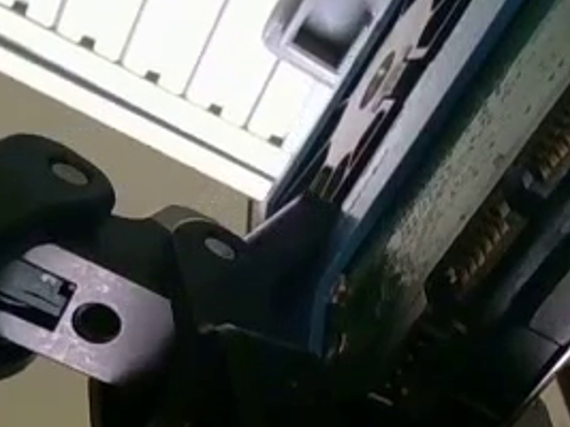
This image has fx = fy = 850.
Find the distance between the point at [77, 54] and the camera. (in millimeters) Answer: 502
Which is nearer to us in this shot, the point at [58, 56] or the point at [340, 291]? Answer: point at [340, 291]
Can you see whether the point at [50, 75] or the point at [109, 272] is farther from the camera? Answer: point at [50, 75]
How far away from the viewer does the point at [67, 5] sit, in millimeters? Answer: 493
